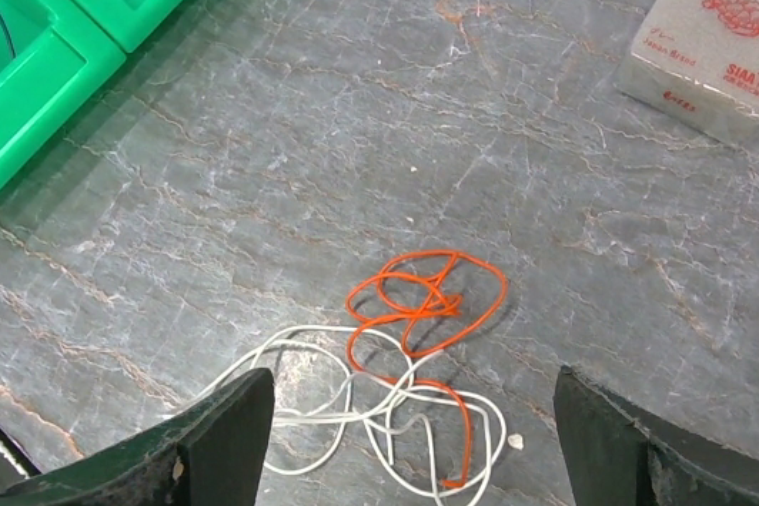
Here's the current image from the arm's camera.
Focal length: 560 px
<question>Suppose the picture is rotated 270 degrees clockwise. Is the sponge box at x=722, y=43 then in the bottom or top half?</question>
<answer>Top.</answer>
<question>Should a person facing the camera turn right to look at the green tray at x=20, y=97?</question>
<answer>Yes.</answer>
